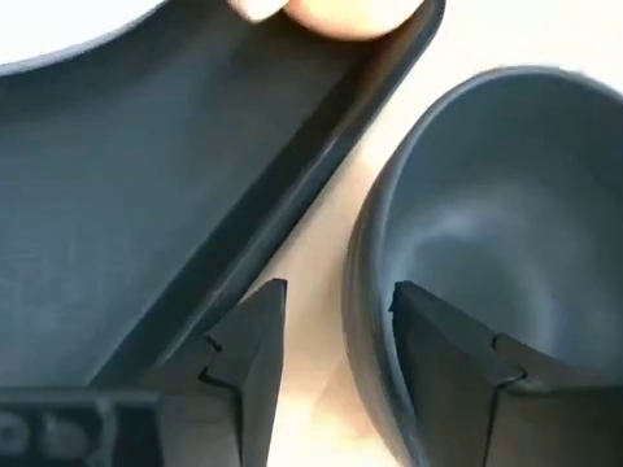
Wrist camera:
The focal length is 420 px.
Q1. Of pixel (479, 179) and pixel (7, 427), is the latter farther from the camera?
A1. no

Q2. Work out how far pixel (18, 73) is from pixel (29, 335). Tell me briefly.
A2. About 9.6 centimeters.

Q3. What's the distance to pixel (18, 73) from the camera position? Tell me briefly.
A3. Roughly 15.5 centimeters.

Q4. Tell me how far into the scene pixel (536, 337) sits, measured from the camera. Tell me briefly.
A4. 17.1 centimeters from the camera.

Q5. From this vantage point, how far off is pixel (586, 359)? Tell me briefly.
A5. 16.6 centimeters or so.

